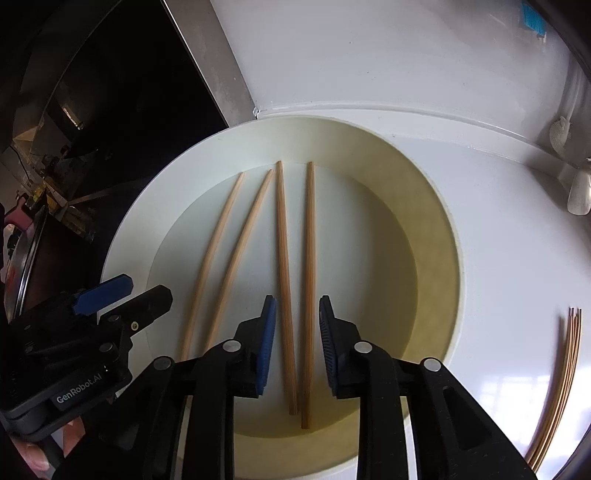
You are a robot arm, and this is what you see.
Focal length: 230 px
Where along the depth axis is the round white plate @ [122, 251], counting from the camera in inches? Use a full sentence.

From the lens, the round white plate @ [122, 251] is about 7.1 in away.

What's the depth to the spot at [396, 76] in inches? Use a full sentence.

Seen from the camera, the spot at [396, 76] lies at a depth of 7.6 in.

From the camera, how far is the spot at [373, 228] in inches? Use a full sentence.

The estimated depth of the spot at [373, 228] from the camera is 7.1 in.

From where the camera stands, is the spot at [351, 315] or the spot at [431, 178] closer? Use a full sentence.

Checking the spot at [351, 315] against the spot at [431, 178], the one with less depth is the spot at [351, 315].

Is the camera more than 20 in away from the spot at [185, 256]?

no

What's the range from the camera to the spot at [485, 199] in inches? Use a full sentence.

Relative to the camera, the spot at [485, 199] sits at a depth of 7.5 in.

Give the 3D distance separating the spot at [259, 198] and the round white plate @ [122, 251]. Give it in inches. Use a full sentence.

The actual distance between the spot at [259, 198] and the round white plate @ [122, 251] is close to 6.0 in.

